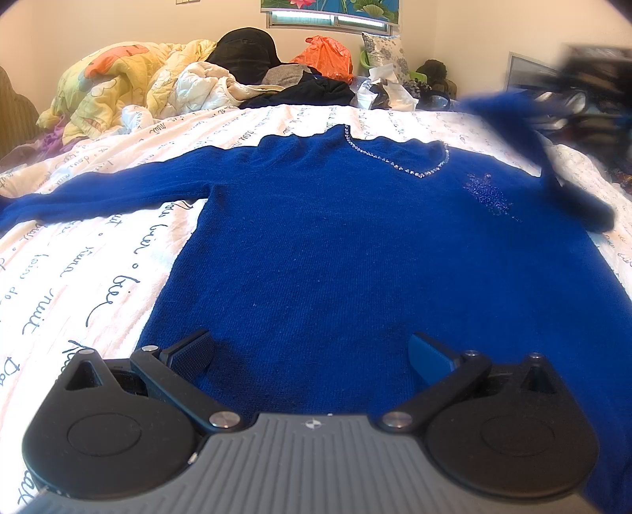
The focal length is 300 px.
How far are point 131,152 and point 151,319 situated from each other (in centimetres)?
36.6

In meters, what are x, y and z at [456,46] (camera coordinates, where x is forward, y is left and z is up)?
(2.021, -1.413, 2.141)

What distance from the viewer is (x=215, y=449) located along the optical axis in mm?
49

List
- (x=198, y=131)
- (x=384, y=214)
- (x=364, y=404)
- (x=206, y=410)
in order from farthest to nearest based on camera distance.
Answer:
(x=198, y=131), (x=384, y=214), (x=364, y=404), (x=206, y=410)

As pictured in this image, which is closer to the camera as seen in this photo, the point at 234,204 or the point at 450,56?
the point at 234,204

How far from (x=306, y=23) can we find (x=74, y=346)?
2.565 m

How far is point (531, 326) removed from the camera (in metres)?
0.153

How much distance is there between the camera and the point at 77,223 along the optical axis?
242 mm

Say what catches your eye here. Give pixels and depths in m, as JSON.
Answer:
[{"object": "blue sweater", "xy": [356, 253], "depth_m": 0.206}, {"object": "white bedsheet", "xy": [79, 277], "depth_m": 0.183}]

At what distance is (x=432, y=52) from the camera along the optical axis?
2.272 metres

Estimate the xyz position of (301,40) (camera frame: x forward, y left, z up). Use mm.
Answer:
(1843, 80, 1794)

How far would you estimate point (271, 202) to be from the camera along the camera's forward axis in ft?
0.843

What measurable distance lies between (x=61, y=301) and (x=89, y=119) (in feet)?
2.405

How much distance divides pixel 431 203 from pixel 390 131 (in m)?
0.290

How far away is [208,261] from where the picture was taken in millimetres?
196

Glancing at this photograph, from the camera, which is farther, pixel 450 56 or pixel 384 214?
pixel 450 56

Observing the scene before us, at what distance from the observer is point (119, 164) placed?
353mm

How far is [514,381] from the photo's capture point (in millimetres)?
66
